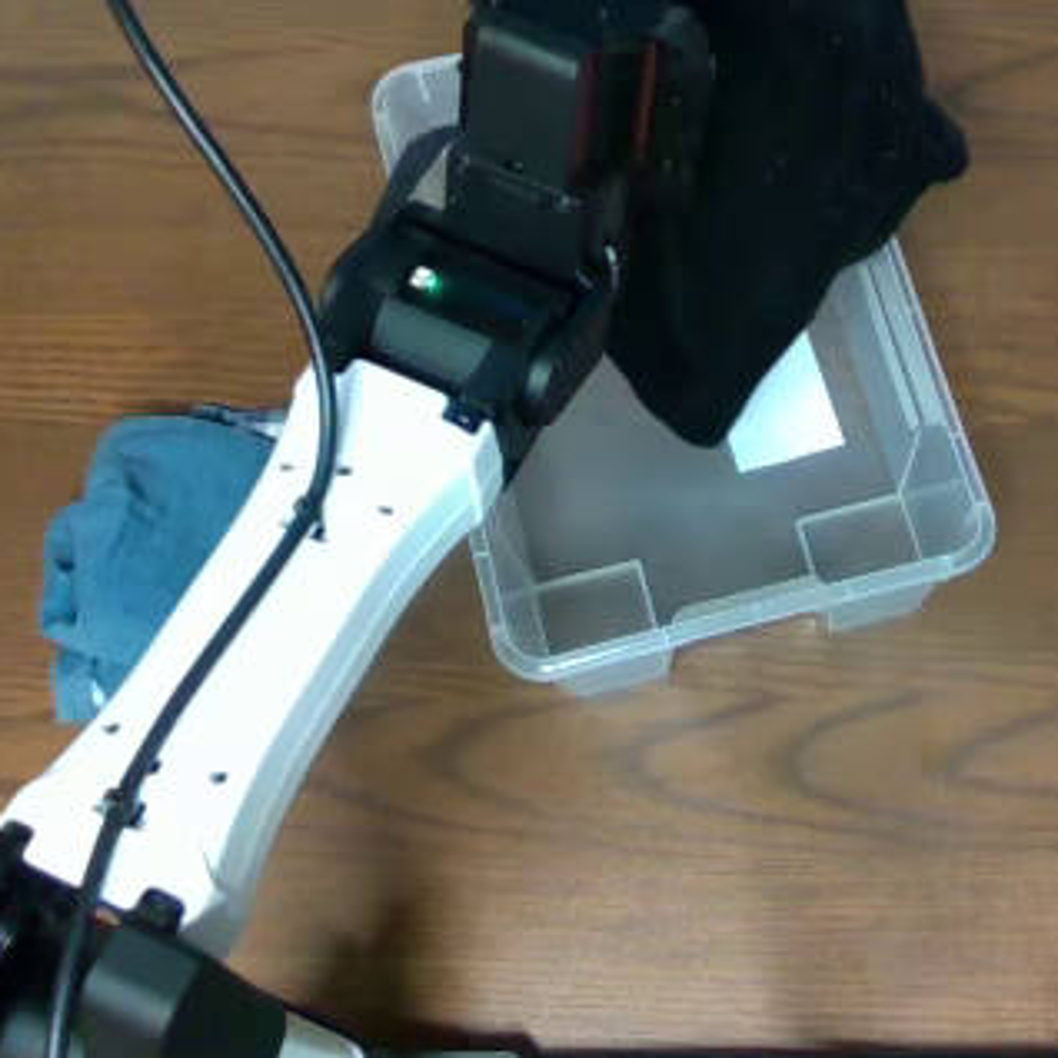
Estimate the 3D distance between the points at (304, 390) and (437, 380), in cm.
4.2
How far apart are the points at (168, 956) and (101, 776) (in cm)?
5.6
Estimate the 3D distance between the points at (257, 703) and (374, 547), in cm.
5.8
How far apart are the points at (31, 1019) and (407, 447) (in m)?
0.20
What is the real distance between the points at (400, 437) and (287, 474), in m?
0.04
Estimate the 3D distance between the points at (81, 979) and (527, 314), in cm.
24.4
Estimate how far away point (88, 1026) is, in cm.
40.1
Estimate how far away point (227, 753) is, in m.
0.43
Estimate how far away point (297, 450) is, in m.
0.47
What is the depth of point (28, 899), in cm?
46.5
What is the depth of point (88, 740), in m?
0.43
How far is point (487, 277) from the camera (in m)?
0.50
